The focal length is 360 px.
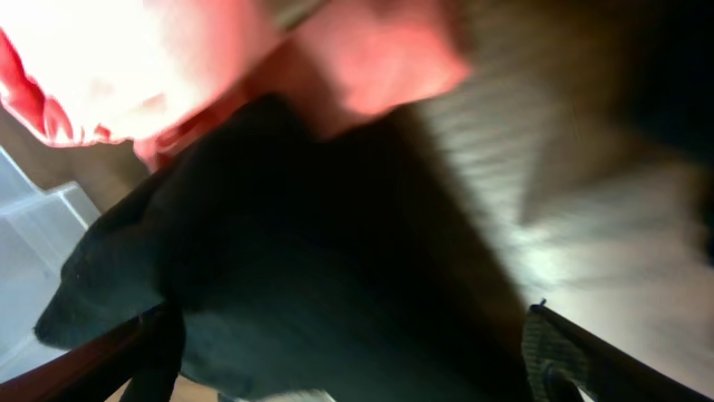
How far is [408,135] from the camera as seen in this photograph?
107 mm

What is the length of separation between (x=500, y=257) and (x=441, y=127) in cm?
4.8

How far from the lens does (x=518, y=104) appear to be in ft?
0.301

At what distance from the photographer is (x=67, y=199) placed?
18.5 centimetres

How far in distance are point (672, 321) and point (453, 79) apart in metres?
0.097

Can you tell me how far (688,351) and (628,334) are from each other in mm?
16

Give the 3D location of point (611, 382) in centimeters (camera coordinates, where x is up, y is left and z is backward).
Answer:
(-3.1, -4.4, -6.1)

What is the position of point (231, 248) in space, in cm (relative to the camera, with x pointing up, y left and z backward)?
(-1.3, 3.3, -9.8)

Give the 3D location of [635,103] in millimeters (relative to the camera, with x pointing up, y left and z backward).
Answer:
(22, -65, -83)

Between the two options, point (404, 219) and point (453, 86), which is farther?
point (404, 219)

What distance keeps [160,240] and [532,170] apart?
0.104 metres

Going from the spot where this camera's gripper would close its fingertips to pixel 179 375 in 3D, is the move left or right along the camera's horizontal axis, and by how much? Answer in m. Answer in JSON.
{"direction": "left", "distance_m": 0.041}

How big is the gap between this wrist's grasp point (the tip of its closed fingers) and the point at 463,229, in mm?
49

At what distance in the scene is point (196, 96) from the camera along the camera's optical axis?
115 mm

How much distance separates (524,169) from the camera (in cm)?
9.9

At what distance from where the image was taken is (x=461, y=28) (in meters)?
0.088

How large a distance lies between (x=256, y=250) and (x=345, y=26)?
65 mm

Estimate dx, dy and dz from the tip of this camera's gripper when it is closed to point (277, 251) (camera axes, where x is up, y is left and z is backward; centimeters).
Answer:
(2.1, 2.1, -0.4)

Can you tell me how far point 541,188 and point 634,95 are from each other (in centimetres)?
3.0

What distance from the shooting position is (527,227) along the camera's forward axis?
10.8 cm

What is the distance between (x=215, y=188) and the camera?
0.323ft

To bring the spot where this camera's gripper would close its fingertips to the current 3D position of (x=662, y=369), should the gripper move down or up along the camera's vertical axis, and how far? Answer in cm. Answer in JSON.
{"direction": "down", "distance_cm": 2.0}

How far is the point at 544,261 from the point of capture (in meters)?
0.112
